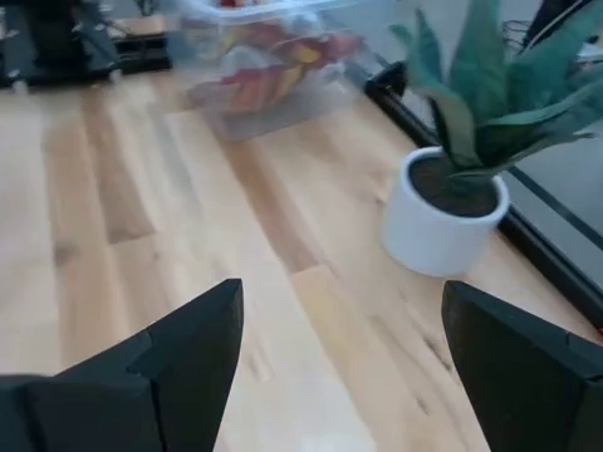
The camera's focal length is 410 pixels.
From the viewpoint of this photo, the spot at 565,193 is 1866 millimetres away.
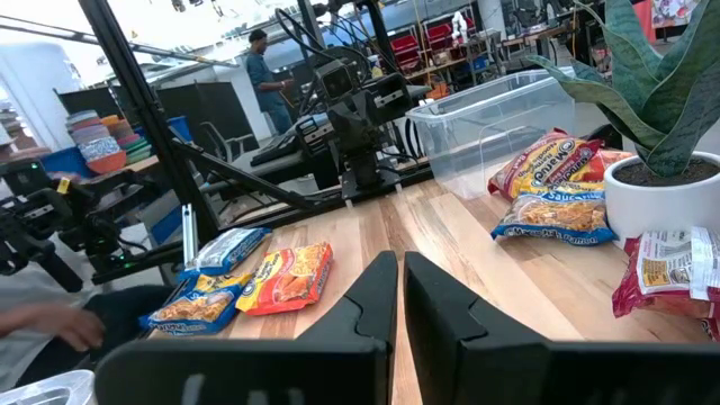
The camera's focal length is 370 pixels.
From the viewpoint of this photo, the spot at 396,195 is 748 millimetres away.
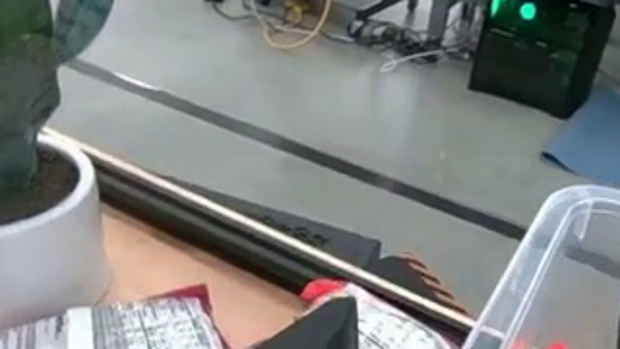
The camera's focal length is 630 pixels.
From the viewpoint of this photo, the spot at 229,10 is 3203 millimetres away.
